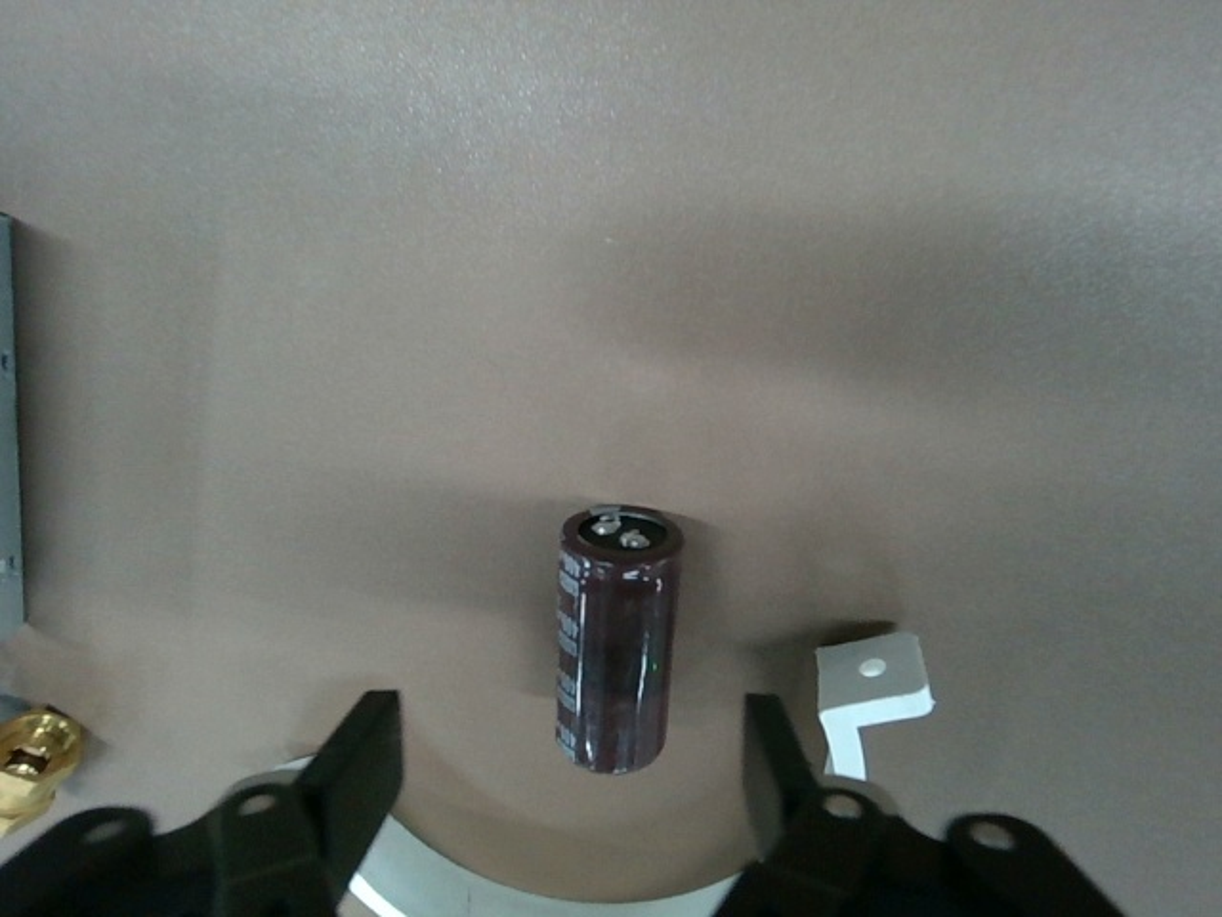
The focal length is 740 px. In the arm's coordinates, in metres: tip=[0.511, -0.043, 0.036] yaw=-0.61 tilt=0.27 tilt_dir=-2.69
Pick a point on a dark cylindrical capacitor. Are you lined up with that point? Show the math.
Dark cylindrical capacitor: at (617, 602)
Going straight down, the gripper lands at: (584, 699)
Error right in the picture ~ 0.009 m
Error up in the picture ~ 0.028 m
Picture right, in the arm's axes = (cos(yaw), sin(yaw)) = (cos(-0.61), sin(-0.61)) = (0.820, -0.573)
Picture up, in the arm's axes = (-sin(yaw), cos(yaw)) = (0.573, 0.820)
Move = error right * picture right + error up * picture up = 0.009 * (0.820, -0.573) + 0.028 * (0.573, 0.820) = (0.023, 0.018) m
Target = tip + move = (0.511, -0.043) + (0.023, 0.018) = (0.534, -0.025) m
Length of the move = sqrt(0.023**2 + 0.018**2) = 0.029 m
Lined up (within 0.02 m)? 0.029 >= 0.02, so no
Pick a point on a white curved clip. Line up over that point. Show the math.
White curved clip: at (871, 679)
Going straight down, the gripper lands at: (584, 699)
Error right in the picture ~ 0.069 m
Error up in the picture ~ 0.007 m
Picture right, in the arm's axes = (cos(yaw), sin(yaw)) = (cos(-0.61), sin(-0.61)) = (0.820, -0.573)
Picture up, in the arm's axes = (-sin(yaw), cos(yaw)) = (0.573, 0.820)
Move = error right * picture right + error up * picture up = 0.069 * (0.820, -0.573) + 0.007 * (0.573, 0.820) = (0.061, -0.034) m
Target = tip + move = (0.511, -0.043) + (0.061, -0.034) = (0.572, -0.077) m
Length of the move = sqrt(0.061**2 + (-0.034)**2) = 0.070 m
Already lined up (within 0.02 m)? 0.070 >= 0.02, so no
